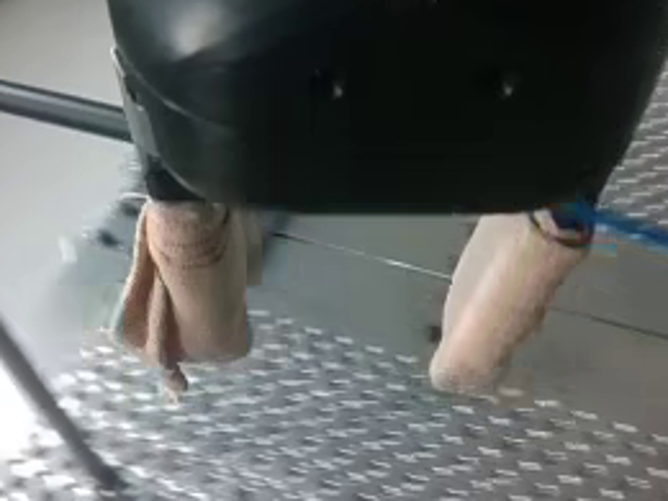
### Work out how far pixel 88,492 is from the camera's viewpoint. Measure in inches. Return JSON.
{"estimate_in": 16.3}

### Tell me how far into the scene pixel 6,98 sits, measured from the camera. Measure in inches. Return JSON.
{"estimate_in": 29.0}

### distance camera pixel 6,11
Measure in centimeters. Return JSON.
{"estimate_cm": 216.9}

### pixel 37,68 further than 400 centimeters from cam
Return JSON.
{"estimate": false}

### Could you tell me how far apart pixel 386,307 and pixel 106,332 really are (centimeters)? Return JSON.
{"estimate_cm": 17.9}

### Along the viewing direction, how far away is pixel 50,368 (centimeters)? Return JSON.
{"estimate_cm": 47.6}

